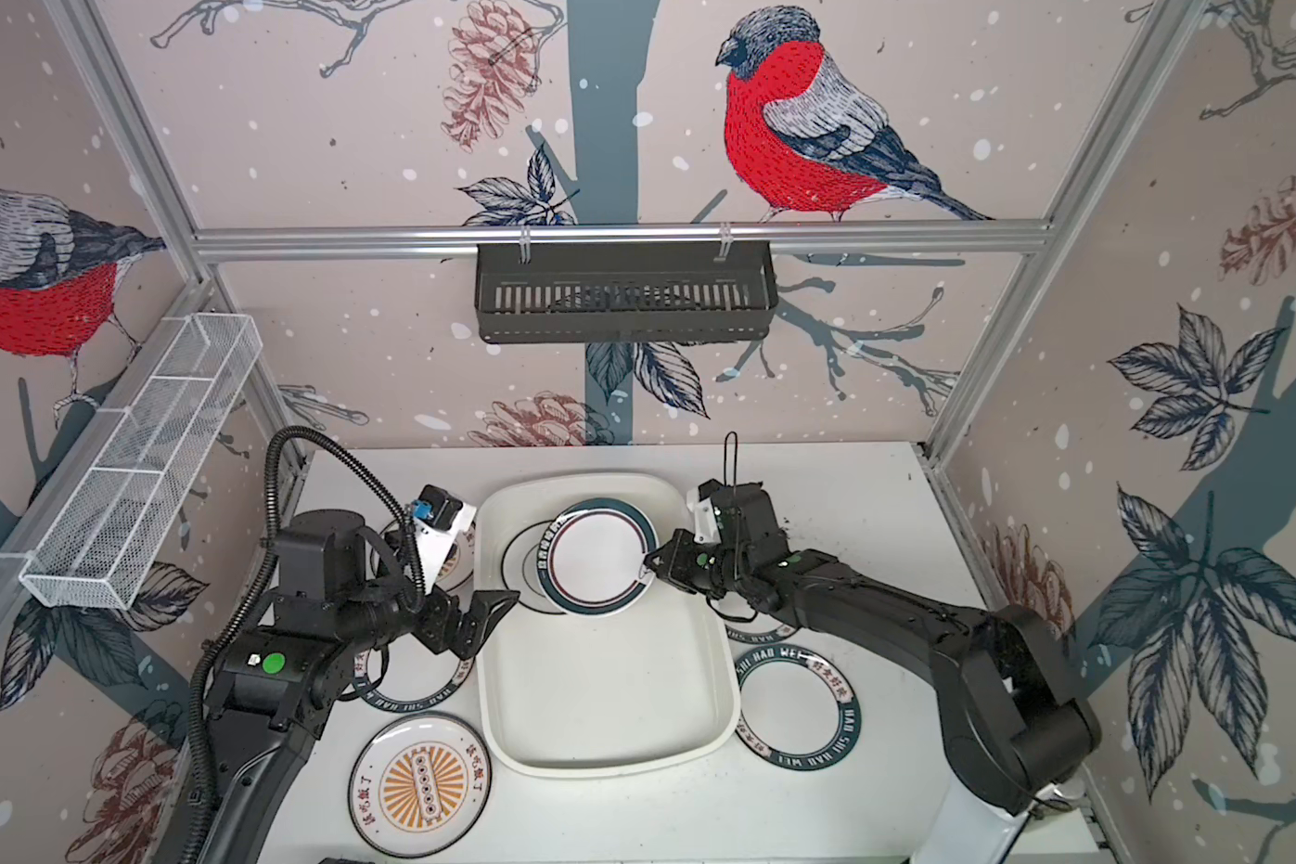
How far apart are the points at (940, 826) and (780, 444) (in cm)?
77.0
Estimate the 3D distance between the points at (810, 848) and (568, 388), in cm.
78.2
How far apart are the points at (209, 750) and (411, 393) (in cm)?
82.5
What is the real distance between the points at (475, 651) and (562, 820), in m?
0.33
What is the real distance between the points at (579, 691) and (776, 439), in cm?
62.8
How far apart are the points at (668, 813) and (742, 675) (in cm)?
21.4
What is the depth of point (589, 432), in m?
1.25
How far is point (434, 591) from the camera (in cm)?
60.8
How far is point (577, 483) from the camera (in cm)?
106.3
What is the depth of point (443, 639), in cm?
61.6
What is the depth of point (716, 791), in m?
0.86
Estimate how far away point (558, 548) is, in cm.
98.0
